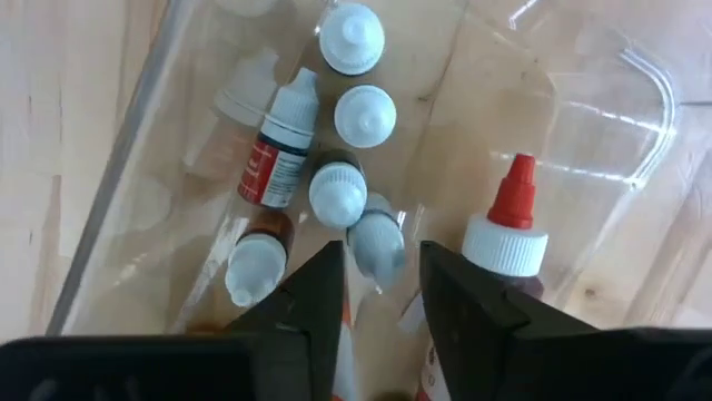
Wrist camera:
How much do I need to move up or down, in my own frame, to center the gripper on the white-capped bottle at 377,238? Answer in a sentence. The gripper's vertical error to the white-capped bottle at 377,238, expressed in its own frame, is 0.6 cm up.
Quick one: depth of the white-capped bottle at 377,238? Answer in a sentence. Along the camera's viewing axis, the white-capped bottle at 377,238 is 10.9 cm out.
